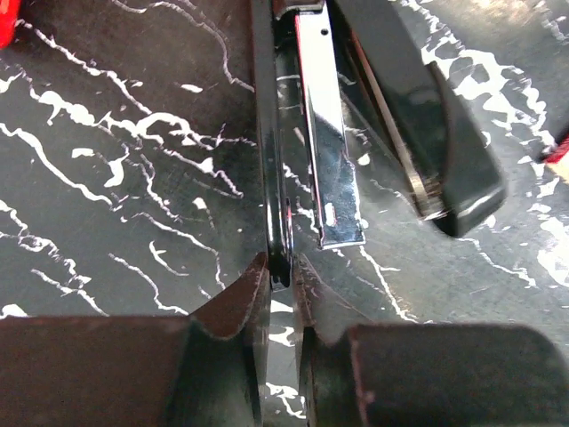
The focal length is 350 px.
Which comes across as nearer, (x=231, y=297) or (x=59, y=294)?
(x=231, y=297)

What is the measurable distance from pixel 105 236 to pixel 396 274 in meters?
0.165

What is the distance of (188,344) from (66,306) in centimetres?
21.1

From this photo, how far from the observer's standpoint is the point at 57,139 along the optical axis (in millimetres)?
182

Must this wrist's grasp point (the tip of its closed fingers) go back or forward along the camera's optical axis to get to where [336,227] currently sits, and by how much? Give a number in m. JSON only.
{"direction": "back", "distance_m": 0.021}

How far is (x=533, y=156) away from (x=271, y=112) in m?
0.145

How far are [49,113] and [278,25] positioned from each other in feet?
0.427

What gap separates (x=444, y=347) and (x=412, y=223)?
0.540 feet

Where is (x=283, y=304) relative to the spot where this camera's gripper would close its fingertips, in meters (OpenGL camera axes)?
(0.000, -0.032, -0.052)

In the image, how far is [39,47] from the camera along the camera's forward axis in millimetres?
172

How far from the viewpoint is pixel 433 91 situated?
0.130 metres

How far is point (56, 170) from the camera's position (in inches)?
7.33

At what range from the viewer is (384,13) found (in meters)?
0.134

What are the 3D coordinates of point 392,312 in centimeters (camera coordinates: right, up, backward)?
(6.2, -5.5, -20.0)

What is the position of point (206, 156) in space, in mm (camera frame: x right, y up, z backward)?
(-42, 32, -182)

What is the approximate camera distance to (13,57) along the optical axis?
0.570 feet

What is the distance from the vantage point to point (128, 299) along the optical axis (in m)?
0.203

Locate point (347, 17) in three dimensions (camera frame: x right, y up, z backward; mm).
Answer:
(24, 78, -134)

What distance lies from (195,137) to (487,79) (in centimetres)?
15.0

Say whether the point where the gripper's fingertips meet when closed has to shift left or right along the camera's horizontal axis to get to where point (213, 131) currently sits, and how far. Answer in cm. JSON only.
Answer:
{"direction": "left", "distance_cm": 3.5}

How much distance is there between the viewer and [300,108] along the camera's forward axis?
0.576 feet

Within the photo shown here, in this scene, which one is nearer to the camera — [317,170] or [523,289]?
[317,170]

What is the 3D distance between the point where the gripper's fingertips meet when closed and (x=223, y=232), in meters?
0.054

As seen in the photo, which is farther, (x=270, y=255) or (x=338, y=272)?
(x=338, y=272)

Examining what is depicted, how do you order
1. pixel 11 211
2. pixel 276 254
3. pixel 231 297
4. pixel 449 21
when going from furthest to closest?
1. pixel 11 211
2. pixel 449 21
3. pixel 276 254
4. pixel 231 297

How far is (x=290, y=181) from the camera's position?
0.184 m

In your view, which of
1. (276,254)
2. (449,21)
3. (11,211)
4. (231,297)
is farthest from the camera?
(11,211)
